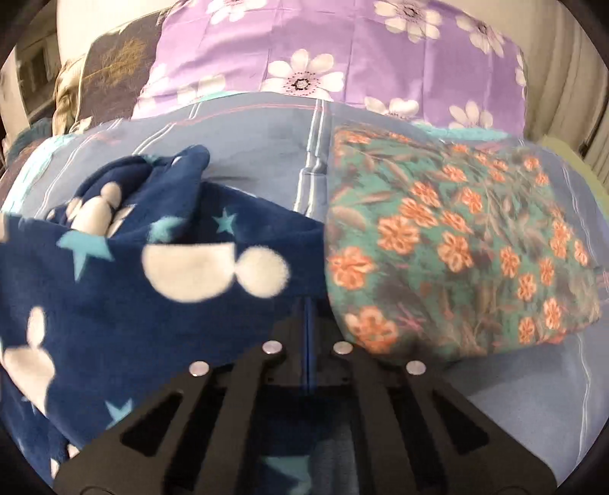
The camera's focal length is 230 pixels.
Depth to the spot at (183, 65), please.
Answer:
Approximately 0.557 m.
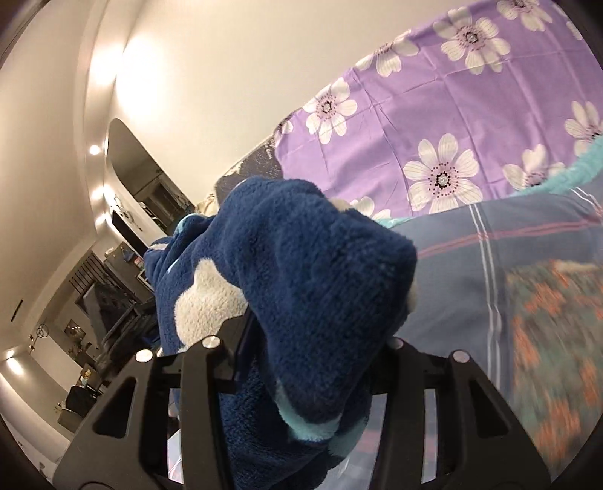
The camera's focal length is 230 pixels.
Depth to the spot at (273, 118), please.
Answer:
Approximately 0.968 m.
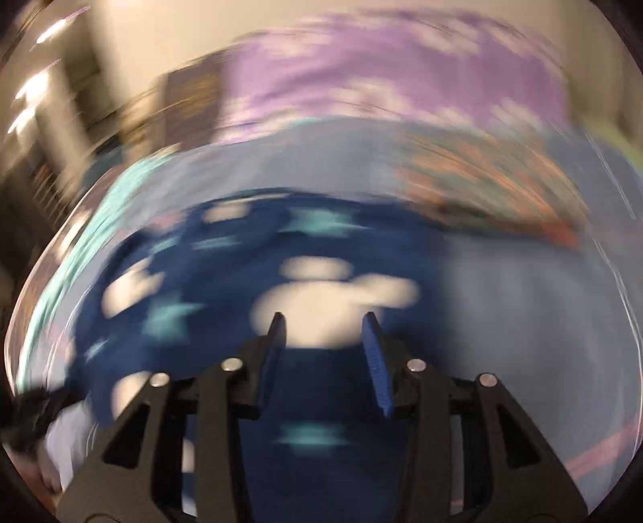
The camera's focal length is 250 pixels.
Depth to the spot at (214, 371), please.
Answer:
Approximately 0.071 m.
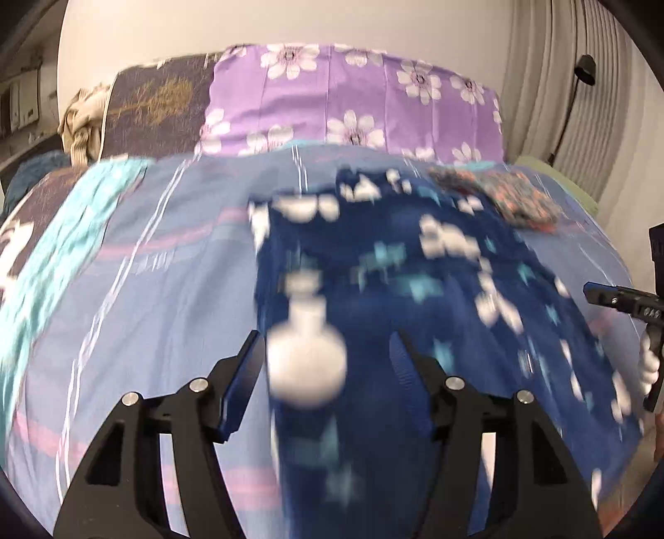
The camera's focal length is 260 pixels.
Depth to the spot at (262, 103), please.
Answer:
Approximately 0.818 m.
